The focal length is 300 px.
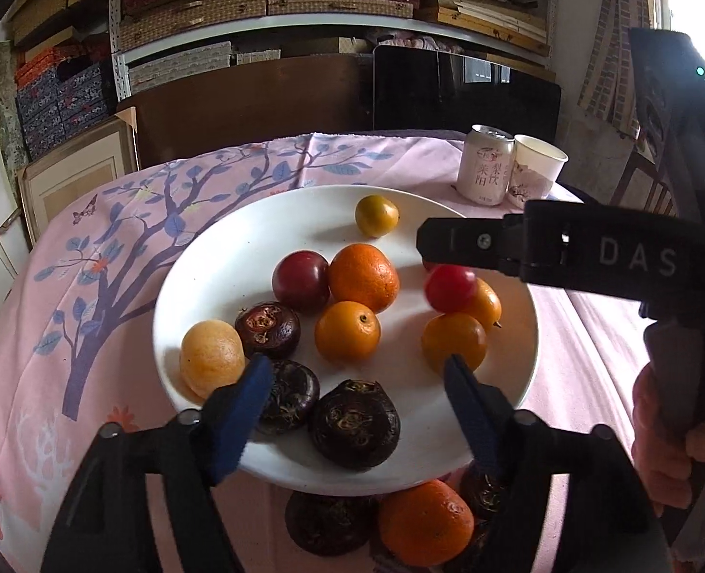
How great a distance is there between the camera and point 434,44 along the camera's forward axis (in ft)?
2.910

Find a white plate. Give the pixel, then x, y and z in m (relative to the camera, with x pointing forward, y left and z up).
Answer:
(192, 265), at (0.199, 0.119, 0.015)

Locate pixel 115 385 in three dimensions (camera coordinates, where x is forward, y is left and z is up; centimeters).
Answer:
(15.3, 17.0, -7.1)

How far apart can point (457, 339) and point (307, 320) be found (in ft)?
0.316

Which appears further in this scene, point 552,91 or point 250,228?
point 552,91

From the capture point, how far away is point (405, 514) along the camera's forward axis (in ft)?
0.301

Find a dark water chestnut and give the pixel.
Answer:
(356, 425)

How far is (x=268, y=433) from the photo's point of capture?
127 millimetres

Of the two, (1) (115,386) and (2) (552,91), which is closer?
(1) (115,386)

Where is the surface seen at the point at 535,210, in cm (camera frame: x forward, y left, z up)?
(6.1, -4.4, 1.8)

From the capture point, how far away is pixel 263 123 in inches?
35.42

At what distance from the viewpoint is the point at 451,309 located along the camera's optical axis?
0.170m

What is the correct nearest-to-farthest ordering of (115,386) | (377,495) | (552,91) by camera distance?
(377,495) < (115,386) < (552,91)

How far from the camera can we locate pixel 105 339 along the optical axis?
0.179 metres

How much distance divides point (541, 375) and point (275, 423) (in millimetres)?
175

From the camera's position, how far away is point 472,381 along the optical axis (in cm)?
8.9

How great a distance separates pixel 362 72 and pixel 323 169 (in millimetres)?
786

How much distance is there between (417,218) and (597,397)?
21.9 cm

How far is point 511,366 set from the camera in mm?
152
